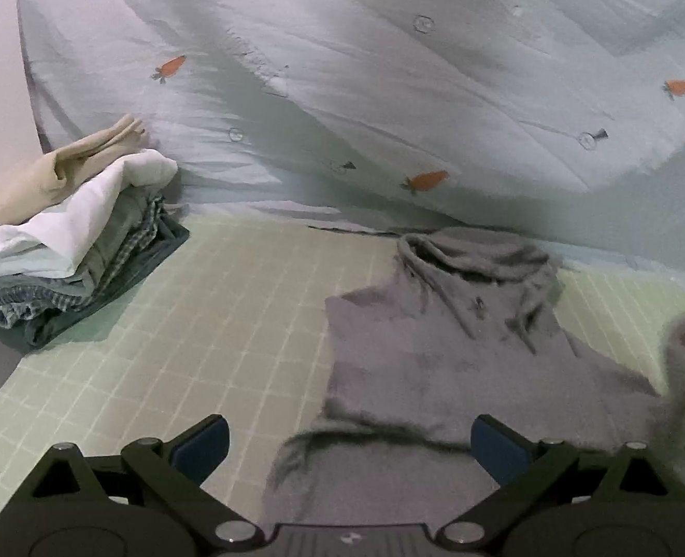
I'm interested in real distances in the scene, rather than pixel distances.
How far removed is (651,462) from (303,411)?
31.0 centimetres

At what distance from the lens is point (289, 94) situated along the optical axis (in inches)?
21.09

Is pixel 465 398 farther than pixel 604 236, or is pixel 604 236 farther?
pixel 604 236

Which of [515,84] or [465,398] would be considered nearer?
[465,398]

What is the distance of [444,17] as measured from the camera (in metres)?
0.456

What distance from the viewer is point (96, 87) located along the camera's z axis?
54.9cm

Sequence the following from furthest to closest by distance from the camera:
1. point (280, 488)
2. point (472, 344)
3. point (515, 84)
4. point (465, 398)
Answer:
point (515, 84) → point (472, 344) → point (465, 398) → point (280, 488)

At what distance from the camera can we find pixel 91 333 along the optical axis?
0.411 meters

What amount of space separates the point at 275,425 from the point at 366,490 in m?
0.105

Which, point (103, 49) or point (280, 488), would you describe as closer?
point (280, 488)

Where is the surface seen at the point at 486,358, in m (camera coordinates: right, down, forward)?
(0.157, 0.084, 0.394)

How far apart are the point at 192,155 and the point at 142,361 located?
0.407m

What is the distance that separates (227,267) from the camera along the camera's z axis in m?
0.542

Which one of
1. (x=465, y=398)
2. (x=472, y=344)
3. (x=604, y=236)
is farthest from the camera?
(x=604, y=236)

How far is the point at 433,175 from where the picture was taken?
0.562m

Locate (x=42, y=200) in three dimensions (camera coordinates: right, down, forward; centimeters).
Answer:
(-33.9, -10.1, 33.7)

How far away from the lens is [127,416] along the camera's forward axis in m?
0.317

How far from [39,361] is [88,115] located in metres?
0.477

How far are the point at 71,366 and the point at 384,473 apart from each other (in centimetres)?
36.7

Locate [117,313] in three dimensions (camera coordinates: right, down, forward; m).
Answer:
(-0.295, 0.037, 0.445)

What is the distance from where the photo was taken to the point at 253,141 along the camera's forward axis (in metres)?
0.628

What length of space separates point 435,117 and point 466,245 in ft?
0.655

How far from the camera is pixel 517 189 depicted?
0.545m
